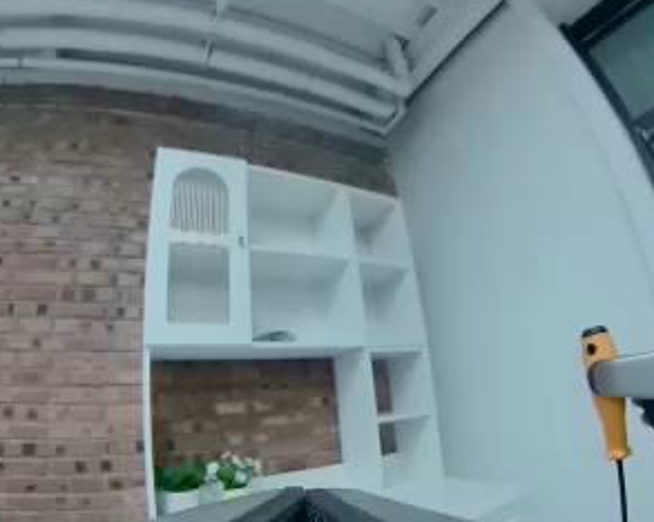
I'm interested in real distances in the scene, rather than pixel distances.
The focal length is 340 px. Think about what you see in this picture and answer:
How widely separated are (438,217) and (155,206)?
1.290 metres

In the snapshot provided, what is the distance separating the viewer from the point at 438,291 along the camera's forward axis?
62.77 inches

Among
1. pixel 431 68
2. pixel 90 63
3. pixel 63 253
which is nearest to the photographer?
pixel 63 253

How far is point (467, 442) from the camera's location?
1.267 m

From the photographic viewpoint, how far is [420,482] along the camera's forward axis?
3.353 feet

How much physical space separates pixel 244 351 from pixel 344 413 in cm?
47.5

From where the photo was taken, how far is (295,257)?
117.0 cm

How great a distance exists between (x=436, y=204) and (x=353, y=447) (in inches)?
48.04

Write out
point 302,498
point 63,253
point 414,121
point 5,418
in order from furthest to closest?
point 414,121
point 63,253
point 5,418
point 302,498

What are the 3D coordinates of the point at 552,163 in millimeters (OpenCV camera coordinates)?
(863, -396, 1198)

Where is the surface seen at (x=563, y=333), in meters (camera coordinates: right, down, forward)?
(0.838, 0.226, 1.054)

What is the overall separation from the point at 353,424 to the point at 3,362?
1.239 metres

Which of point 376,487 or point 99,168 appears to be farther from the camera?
point 99,168

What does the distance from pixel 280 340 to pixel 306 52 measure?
4.115 ft

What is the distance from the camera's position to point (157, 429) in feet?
3.112

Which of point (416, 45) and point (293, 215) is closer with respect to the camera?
point (293, 215)

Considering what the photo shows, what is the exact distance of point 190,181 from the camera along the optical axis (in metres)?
1.056

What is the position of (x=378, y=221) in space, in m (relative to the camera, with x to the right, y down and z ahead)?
(0.238, -0.184, 1.589)

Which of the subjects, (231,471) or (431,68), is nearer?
(231,471)

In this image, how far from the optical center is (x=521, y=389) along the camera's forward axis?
113.7cm

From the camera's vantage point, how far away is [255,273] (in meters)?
1.240

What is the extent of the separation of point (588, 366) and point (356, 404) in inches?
40.00

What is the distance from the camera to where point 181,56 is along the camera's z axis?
4.324 ft
